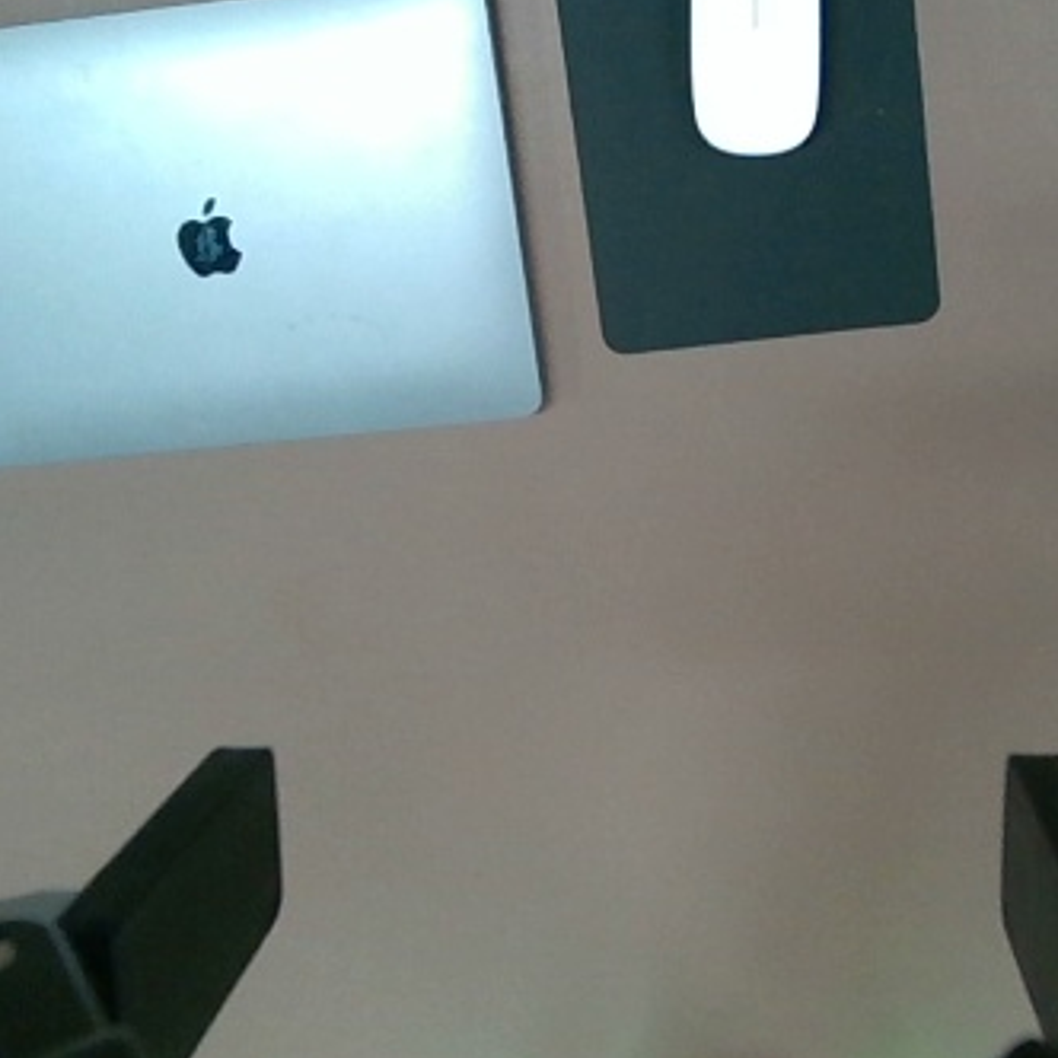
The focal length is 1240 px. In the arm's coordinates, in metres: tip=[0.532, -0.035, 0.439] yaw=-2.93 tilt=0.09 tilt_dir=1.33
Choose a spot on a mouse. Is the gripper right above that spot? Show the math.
Mouse: at (753, 20)
Spot straight below the gripper: (733, 323)
Gap right in the picture ≈ 0.013 m
Gap up in the picture ≈ 0.140 m
Picture right, in the arm's axes = (cos(yaw), sin(yaw)) = (cos(-2.93), sin(-2.93)) = (-0.978, -0.210)
Picture up, in the arm's axes = (-sin(yaw), cos(yaw)) = (0.210, -0.978)
Move = gap right * picture right + gap up * picture up = 0.013 * (-0.978, -0.210) + 0.140 * (0.210, -0.978) = (0.017, -0.140) m
Target = tip + move = (0.532, -0.035) + (0.017, -0.140) = (0.549, -0.175) m
Length of the move = sqrt(0.017^2 + (-0.140)^2) = 0.141 m
Lined up (within 0.02 m)? 0.141 >= 0.02, so no
